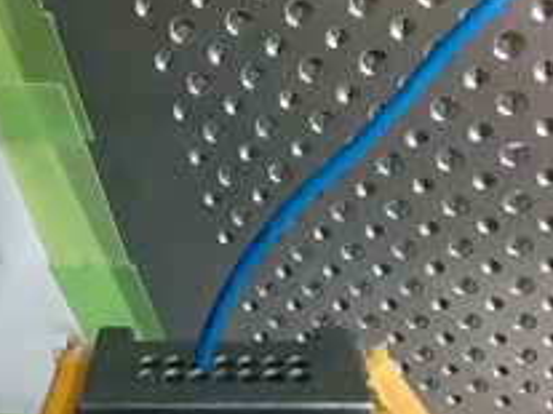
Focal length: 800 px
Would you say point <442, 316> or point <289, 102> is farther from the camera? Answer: point <442, 316>
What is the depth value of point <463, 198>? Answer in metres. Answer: about 0.298 metres
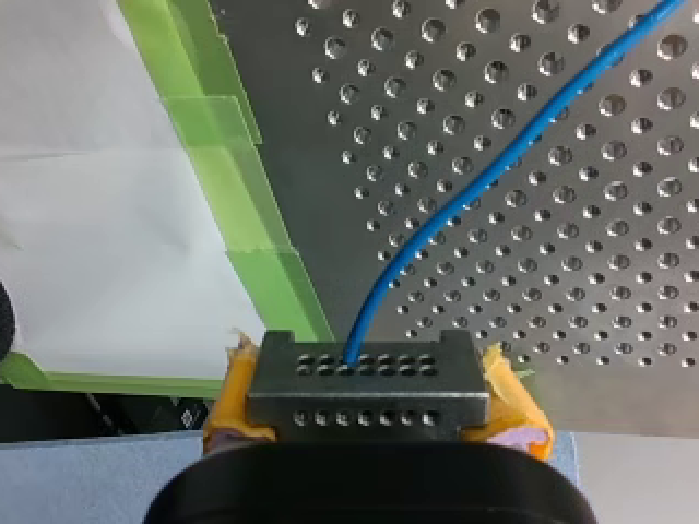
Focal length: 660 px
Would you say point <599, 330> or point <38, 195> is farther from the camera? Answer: point <38, 195>
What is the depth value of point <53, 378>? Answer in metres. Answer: about 0.548 metres
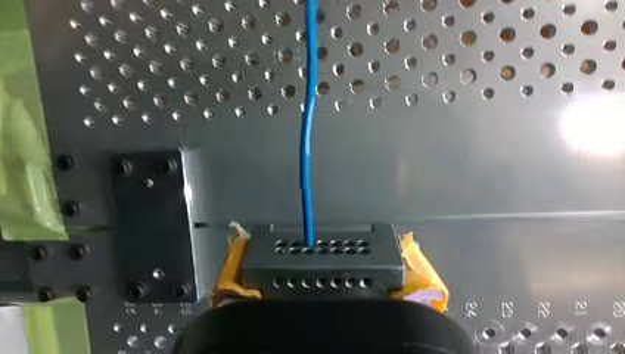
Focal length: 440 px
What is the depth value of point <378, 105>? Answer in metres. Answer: about 0.255 metres
